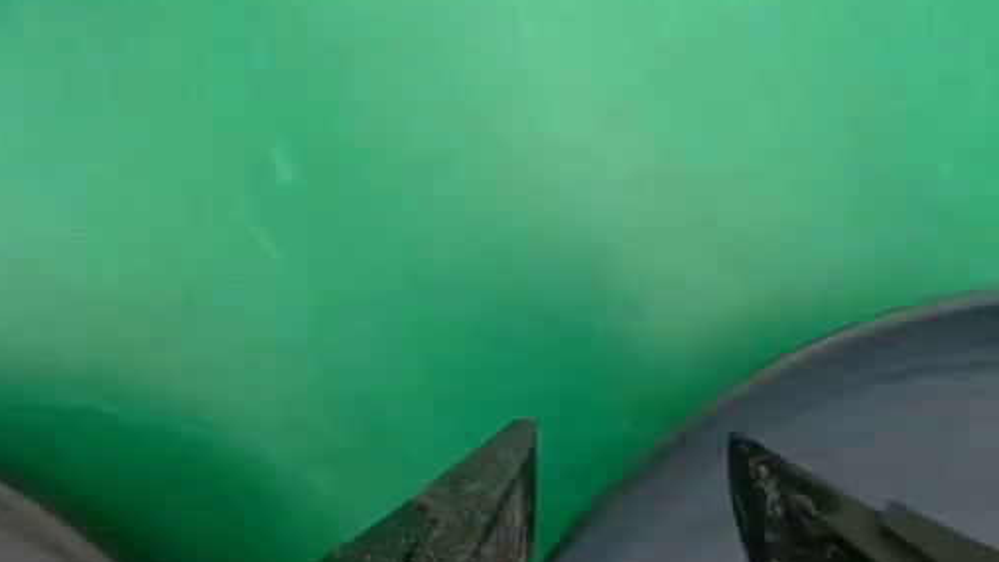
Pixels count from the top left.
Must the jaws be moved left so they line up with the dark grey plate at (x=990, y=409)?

no

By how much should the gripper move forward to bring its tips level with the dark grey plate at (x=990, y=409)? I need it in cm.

1.1

